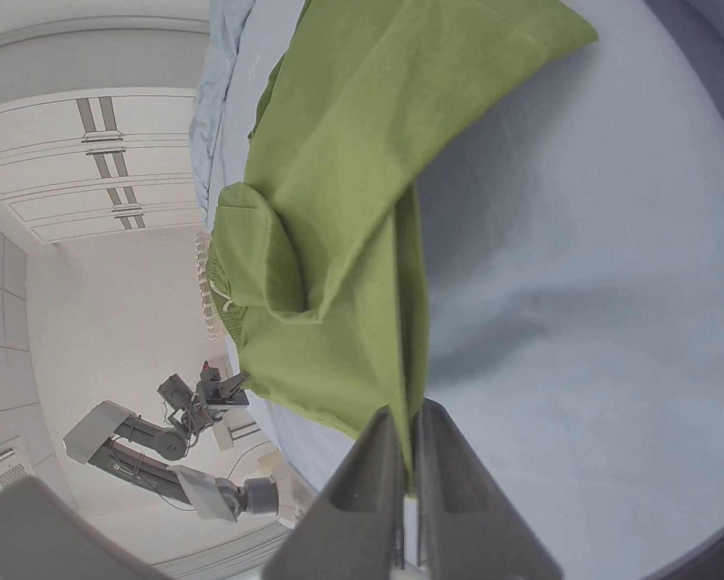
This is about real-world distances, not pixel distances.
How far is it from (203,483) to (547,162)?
2.268 feet

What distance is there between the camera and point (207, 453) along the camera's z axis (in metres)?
2.721

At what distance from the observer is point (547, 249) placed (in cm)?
7.5

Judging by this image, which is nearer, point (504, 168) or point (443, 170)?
point (504, 168)

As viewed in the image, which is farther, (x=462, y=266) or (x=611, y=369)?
(x=462, y=266)

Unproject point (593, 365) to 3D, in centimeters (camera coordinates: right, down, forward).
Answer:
(7.3, 2.6, 6.8)

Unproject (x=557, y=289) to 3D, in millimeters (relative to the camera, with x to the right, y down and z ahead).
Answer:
(63, 1, 75)

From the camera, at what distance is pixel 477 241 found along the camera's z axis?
9.7 centimetres

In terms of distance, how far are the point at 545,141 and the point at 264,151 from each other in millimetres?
196

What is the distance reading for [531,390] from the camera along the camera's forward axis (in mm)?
88

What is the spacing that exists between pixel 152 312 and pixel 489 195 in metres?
3.366

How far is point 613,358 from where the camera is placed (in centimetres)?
6.2

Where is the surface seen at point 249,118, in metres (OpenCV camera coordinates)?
(-0.182, -0.257, 0.367)

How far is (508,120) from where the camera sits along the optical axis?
75mm

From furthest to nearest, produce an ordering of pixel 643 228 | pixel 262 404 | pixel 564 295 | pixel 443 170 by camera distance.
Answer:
pixel 262 404 > pixel 443 170 > pixel 564 295 > pixel 643 228

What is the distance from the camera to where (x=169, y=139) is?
1.268 metres

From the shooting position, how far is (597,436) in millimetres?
67

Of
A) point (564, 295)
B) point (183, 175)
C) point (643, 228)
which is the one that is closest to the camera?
point (643, 228)

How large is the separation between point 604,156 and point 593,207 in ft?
0.051

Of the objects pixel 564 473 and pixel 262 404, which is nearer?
pixel 564 473

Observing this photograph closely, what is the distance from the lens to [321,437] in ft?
1.007

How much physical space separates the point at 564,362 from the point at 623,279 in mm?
35
